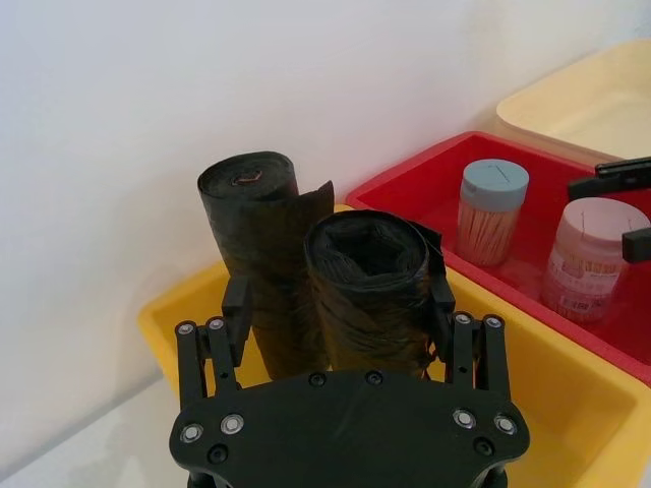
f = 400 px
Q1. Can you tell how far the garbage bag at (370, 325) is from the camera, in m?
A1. Around 0.151 meters

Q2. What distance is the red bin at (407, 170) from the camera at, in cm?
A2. Around 37.1 centimeters

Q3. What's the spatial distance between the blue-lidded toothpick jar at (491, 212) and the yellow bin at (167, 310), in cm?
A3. Around 24.8 centimeters

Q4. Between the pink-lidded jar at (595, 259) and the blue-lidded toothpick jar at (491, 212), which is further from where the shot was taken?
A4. The blue-lidded toothpick jar

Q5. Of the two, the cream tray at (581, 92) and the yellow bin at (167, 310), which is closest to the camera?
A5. The yellow bin

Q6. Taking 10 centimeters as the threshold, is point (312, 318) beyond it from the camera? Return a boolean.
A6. True

